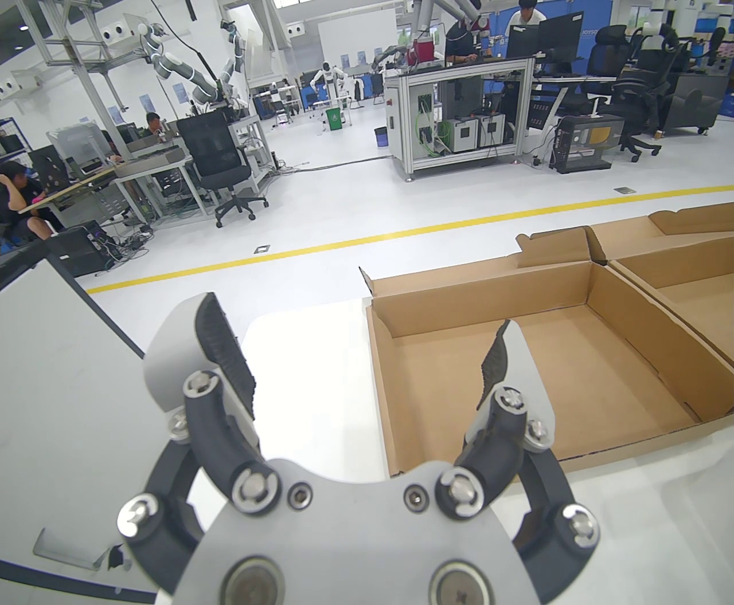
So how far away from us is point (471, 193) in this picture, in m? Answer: 2.390
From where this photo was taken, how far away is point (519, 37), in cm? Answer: 250.6
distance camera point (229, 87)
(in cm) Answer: 324.1
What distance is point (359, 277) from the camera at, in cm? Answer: 176.0
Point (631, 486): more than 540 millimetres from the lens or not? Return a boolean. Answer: false
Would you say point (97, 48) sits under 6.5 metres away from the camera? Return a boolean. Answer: true
